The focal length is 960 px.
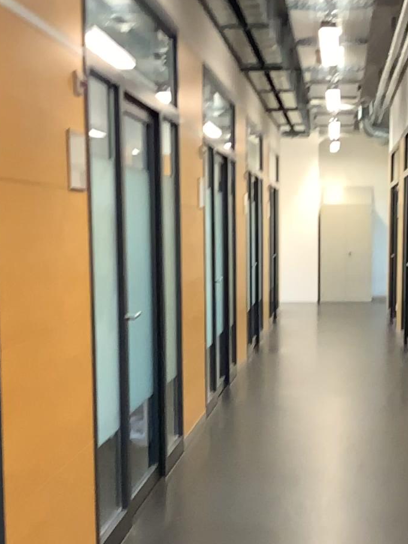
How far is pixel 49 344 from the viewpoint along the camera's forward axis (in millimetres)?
3412

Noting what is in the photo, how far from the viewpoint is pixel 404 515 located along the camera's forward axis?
4640 millimetres

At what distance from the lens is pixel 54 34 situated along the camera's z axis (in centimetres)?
348

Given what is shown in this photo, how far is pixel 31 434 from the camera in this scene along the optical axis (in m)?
3.18

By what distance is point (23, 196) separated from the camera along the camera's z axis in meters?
3.12

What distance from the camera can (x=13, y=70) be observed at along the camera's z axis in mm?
3047
